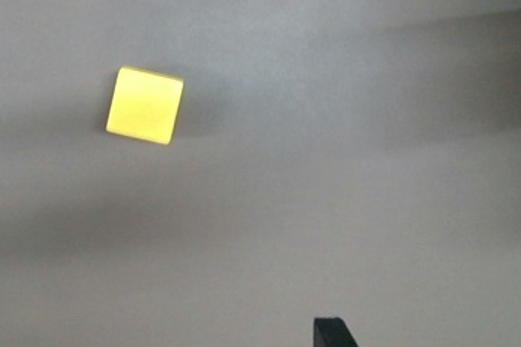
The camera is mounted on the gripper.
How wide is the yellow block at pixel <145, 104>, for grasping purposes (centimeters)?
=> About 5.0 cm.
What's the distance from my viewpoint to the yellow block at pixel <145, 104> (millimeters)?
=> About 438 mm.
